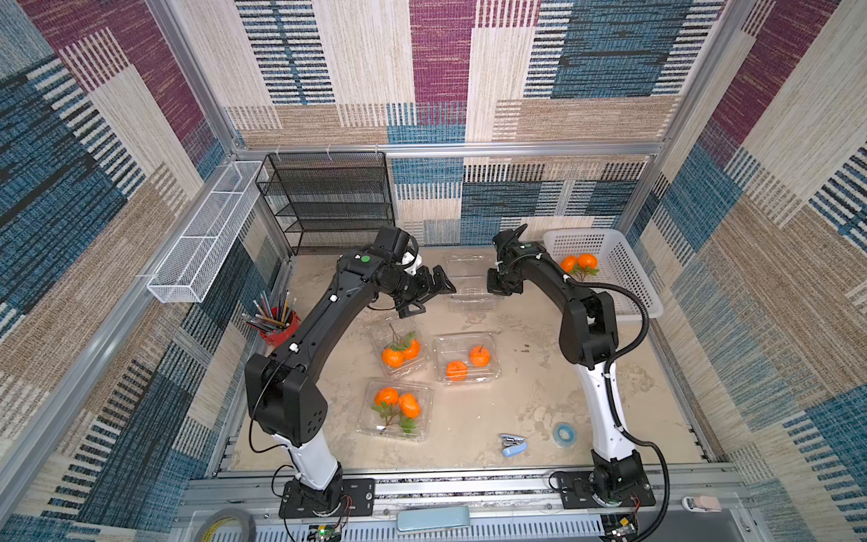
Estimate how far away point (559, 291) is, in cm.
68.2
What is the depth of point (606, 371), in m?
0.648
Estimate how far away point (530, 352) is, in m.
0.972
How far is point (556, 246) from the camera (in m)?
1.158
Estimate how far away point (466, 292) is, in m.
1.098
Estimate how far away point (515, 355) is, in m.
0.968
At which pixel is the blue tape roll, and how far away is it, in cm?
(564, 435), 83.0 cm
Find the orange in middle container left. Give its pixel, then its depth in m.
(456, 370), 0.888 m
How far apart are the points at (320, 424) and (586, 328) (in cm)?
48.2
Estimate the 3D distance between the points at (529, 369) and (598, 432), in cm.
28.2
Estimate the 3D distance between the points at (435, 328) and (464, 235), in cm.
38.8
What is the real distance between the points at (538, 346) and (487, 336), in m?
0.165
